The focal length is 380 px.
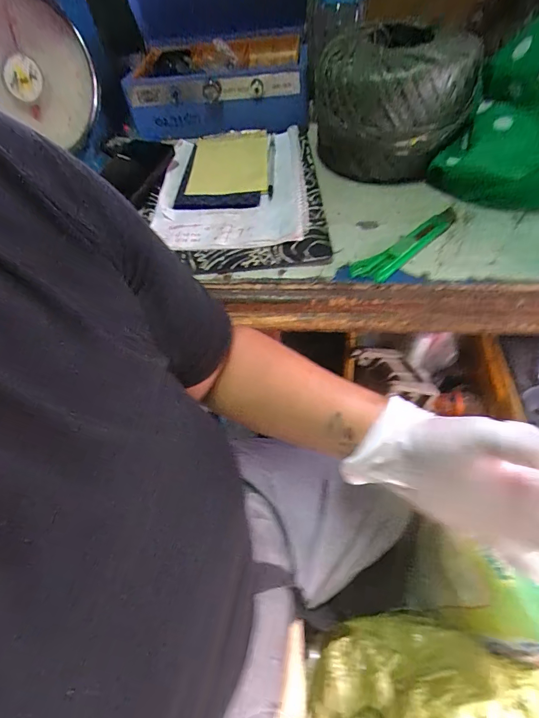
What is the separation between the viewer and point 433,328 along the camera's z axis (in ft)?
1.30

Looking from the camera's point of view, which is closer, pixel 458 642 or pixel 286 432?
pixel 286 432

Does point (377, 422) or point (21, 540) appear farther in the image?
point (377, 422)

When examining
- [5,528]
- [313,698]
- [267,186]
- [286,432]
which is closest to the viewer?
[5,528]

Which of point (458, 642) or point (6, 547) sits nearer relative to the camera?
point (6, 547)

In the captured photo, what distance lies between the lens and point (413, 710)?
509 mm

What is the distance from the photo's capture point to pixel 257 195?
1.528ft

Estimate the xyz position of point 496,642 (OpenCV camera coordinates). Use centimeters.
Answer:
(34.0, 42.5, 56.8)

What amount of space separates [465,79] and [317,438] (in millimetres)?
404

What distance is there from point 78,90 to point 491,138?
1.762 ft

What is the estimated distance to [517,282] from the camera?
379mm

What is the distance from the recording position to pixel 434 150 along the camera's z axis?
436 mm

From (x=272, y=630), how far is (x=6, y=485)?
300 mm

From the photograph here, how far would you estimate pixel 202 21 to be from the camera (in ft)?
1.91

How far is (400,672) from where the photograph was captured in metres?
0.60

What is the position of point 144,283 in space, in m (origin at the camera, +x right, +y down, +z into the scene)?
(-0.071, -0.043, 0.216)

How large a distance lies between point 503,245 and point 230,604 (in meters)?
0.42

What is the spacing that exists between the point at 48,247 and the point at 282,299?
0.26 m

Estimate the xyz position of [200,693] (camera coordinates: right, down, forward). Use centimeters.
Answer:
(-4.3, 20.7, 23.5)

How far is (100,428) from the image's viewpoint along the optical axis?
0.18 m

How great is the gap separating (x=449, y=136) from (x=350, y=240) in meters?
0.16

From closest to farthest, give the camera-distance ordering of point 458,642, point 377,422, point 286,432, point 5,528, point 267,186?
point 5,528 → point 377,422 → point 286,432 → point 267,186 → point 458,642

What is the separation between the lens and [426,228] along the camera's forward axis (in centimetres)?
41.6
